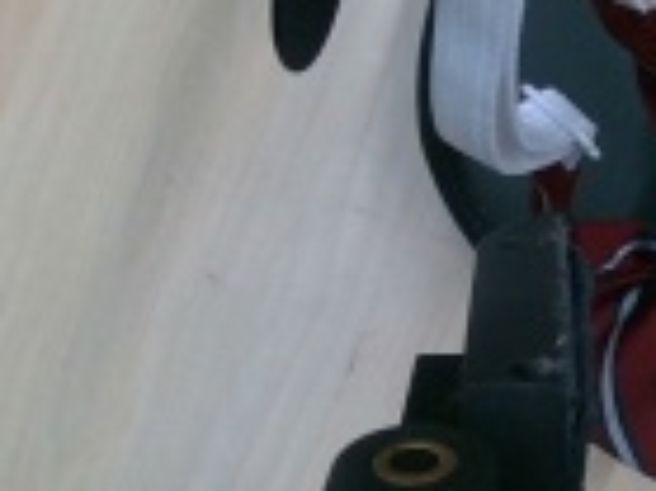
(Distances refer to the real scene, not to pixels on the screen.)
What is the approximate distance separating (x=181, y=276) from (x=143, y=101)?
0.189ft

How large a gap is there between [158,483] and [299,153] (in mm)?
114

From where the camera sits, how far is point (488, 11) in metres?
0.126

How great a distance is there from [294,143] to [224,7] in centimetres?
5.0

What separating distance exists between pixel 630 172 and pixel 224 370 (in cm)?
14.1

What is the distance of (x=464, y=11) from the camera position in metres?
0.129

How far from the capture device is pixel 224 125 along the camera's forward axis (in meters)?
0.339

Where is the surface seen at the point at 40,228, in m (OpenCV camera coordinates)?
(-0.090, -0.005, 0.357)

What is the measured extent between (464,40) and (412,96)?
0.190 m

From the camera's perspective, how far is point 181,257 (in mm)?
342

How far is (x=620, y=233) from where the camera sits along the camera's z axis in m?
0.251

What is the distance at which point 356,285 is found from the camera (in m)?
0.325

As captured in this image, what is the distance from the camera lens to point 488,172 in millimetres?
309

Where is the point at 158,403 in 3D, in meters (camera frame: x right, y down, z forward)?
(-0.051, 0.050, 0.343)

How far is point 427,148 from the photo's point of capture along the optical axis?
287 mm

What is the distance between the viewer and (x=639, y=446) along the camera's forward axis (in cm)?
25.5

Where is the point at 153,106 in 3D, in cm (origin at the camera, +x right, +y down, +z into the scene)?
(-5.3, -4.5, 34.7)
